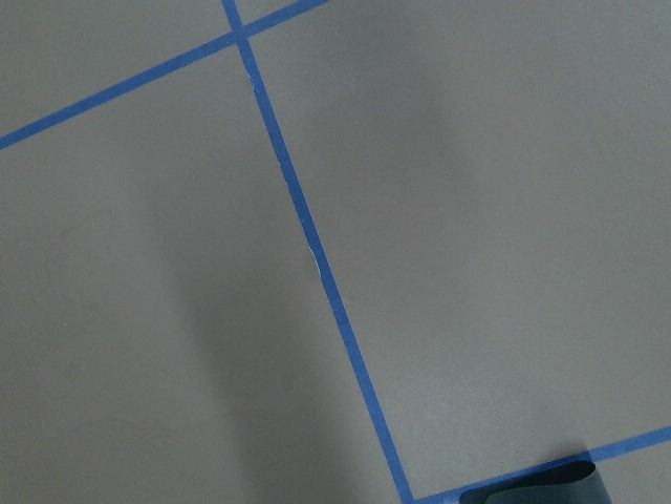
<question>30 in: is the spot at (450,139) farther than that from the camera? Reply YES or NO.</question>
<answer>NO</answer>
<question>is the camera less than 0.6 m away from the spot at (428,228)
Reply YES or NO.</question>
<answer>YES</answer>
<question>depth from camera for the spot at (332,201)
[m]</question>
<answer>0.382 m.</answer>
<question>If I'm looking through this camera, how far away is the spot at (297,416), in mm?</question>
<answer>It's 390 mm away.</answer>
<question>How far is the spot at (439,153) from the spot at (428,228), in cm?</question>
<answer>I'd say 5.7 cm.</answer>
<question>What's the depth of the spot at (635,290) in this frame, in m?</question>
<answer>Maybe 0.352 m.</answer>
